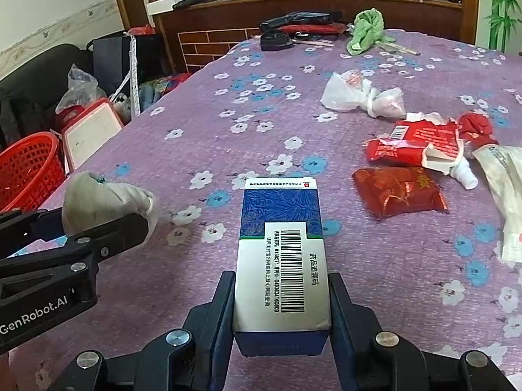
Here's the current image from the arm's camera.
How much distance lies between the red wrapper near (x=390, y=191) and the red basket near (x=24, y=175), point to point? 56 cm
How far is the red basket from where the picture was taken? 39 cm
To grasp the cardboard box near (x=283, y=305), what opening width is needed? 3 cm
